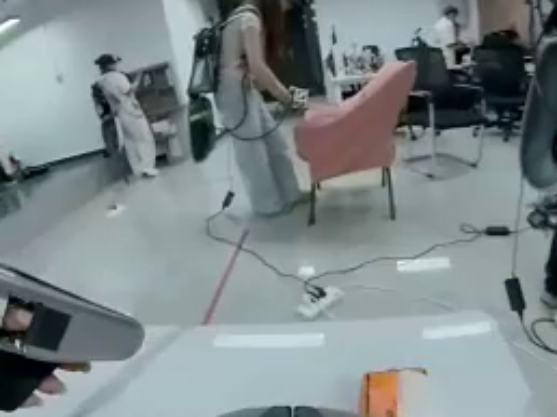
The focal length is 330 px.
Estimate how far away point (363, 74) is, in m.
2.92
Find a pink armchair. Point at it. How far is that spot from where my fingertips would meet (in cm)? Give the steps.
Where the fingertips would meet: at (273, 400), depth ≈ 10.7 cm
Pink armchair: at (348, 137), depth ≈ 166.9 cm
Forward = object depth − fingertip depth = 166.9 − 10.7 = 156.2 cm
Right of the fingertips ≈ 29.7 cm
Down from the fingertips ≈ -63.3 cm
Distance = √(forward² + right² + down²) = √(156.2² + 29.7² + (-63.3)²) = 171.1 cm
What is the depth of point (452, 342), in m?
0.53
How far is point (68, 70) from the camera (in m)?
3.79
